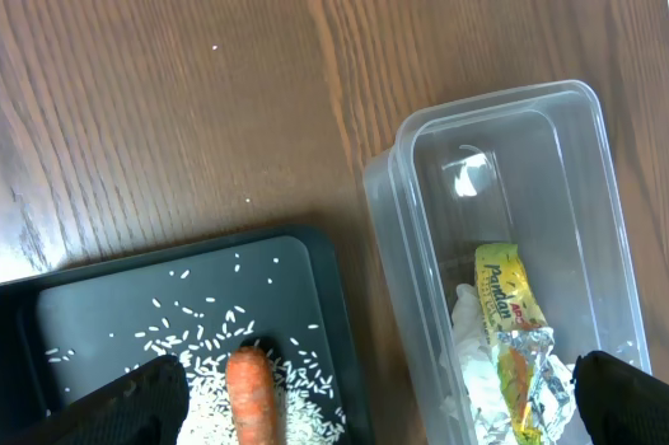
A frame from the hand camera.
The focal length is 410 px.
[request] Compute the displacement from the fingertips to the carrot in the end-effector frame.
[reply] left: 7.7 cm, then down: 12.0 cm, then forward: 11.3 cm
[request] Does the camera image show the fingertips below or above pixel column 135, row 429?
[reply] above
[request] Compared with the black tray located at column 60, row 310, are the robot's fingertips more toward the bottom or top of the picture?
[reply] bottom
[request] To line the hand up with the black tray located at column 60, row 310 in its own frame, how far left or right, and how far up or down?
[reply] left: 18.6 cm, then down: 7.6 cm
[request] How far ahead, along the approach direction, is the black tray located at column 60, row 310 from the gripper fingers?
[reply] 12.3 cm
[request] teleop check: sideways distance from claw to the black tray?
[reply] left: 18.6 cm
